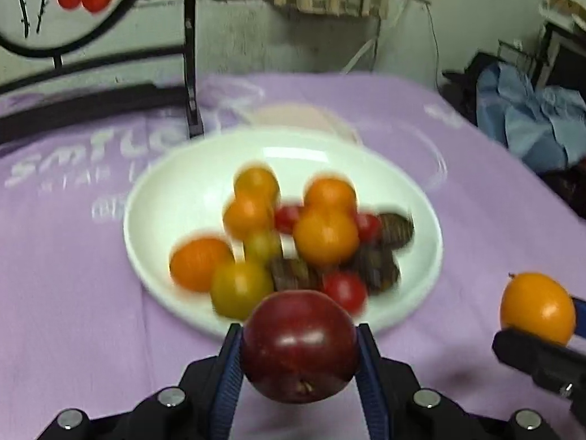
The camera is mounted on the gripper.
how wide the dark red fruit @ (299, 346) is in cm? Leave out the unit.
3.6
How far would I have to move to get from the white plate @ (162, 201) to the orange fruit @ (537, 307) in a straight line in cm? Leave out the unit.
27.4
